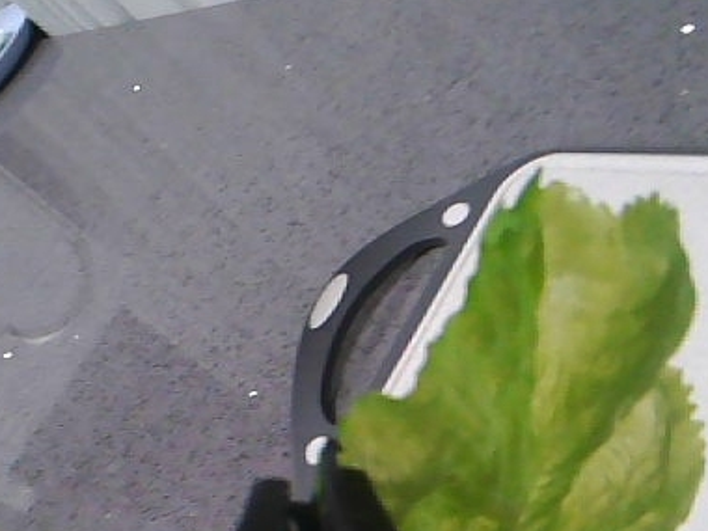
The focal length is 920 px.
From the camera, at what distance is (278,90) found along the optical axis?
0.741 metres

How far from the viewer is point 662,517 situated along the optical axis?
0.149m

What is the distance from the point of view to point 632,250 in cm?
14.7

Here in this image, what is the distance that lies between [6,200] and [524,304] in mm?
908

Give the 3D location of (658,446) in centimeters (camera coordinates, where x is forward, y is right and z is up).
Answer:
(15.0, 4.9, -2.9)

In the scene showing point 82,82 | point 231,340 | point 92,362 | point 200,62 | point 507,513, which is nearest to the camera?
point 507,513

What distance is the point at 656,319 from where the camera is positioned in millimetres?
148

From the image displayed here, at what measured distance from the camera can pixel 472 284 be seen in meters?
0.154

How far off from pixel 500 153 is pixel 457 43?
0.128 meters

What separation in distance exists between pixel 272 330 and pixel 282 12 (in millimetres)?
382

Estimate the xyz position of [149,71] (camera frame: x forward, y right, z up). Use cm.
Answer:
(93.3, -20.8, 19.8)

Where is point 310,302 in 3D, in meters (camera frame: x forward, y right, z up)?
(0.547, -0.026, -0.022)

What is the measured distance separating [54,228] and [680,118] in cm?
57.8

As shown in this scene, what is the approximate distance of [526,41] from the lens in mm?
582

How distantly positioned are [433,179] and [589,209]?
15.92 inches

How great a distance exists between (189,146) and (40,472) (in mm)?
303

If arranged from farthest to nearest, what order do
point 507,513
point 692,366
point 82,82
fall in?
1. point 82,82
2. point 692,366
3. point 507,513

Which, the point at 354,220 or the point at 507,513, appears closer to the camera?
the point at 507,513

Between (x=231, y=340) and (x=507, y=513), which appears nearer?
(x=507, y=513)

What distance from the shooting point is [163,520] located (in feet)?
1.654

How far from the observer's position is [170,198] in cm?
73.7

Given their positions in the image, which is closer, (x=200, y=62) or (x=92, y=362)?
(x=92, y=362)

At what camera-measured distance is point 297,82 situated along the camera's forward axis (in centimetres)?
72.8
